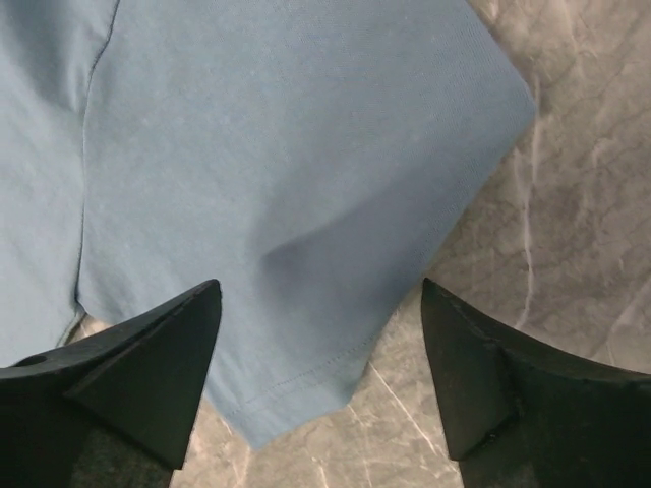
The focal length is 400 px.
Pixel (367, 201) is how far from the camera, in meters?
0.150
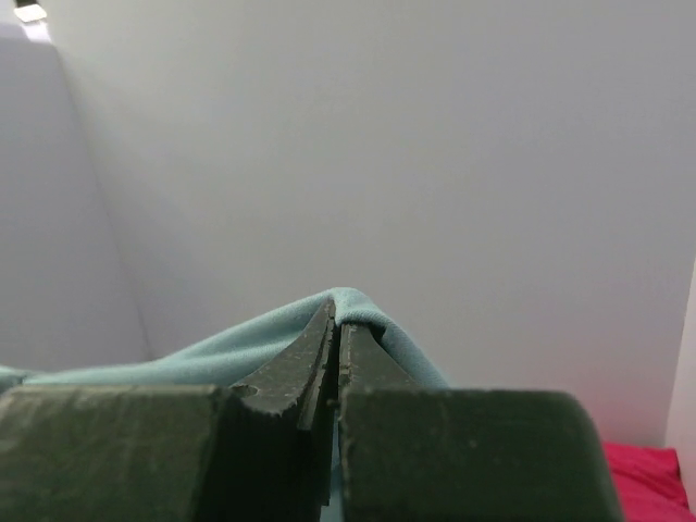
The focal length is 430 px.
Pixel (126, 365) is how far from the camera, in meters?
1.094
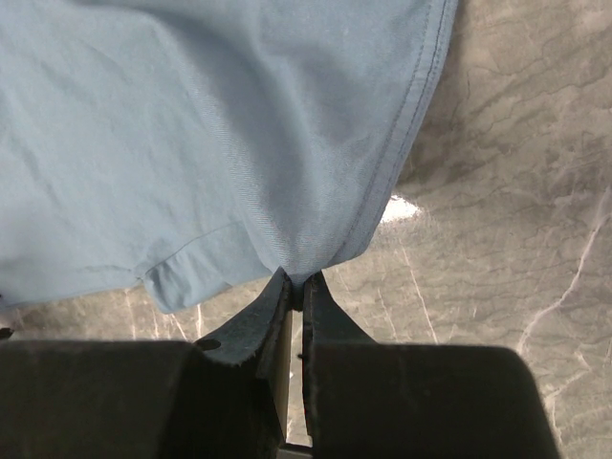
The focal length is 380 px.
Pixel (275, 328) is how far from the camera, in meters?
0.087
